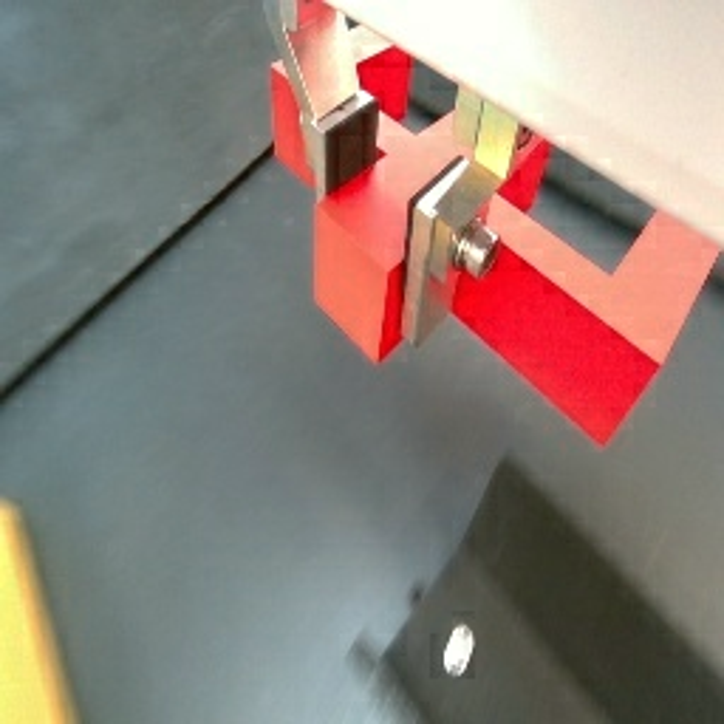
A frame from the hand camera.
depth of the surface at x=139, y=168
Roughly is fine.
about 0.33 m
Need to know if the surface at x=176, y=465 is further from the camera than the surface at x=41, y=151.
nope
For the log: distance between the surface at x=139, y=168 and the surface at x=176, y=465? Roughly is fine.
about 0.18 m
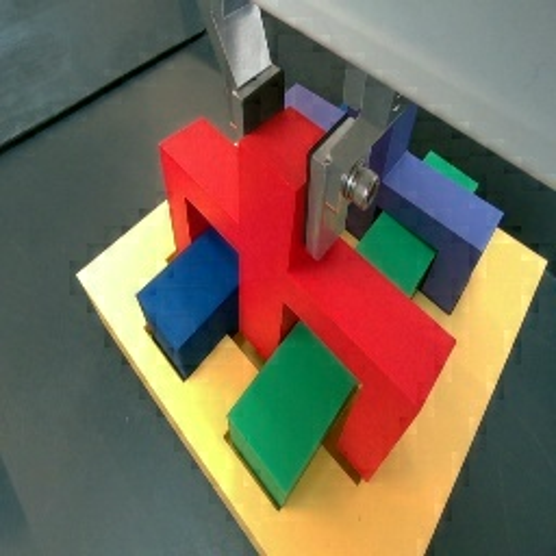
depth of the surface at x=455, y=274
Roughly is fine.
about 0.20 m
Need to know if the surface at x=500, y=329 is further from the camera than the surface at x=452, y=103.
yep
For the log: distance between the surface at x=500, y=329 and the surface at x=528, y=459? Roughly is fine.
about 0.08 m
